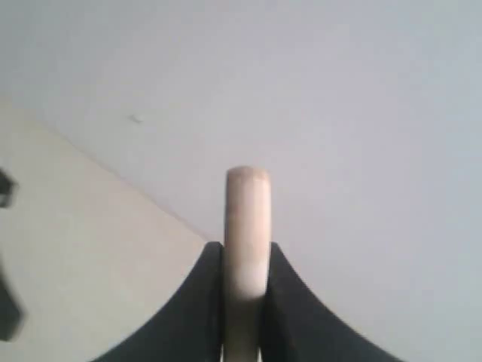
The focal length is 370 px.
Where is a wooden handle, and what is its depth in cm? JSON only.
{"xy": [248, 186], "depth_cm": 8.7}
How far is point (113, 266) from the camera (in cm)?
51.7
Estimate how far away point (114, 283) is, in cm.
49.7
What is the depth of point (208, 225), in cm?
61.5
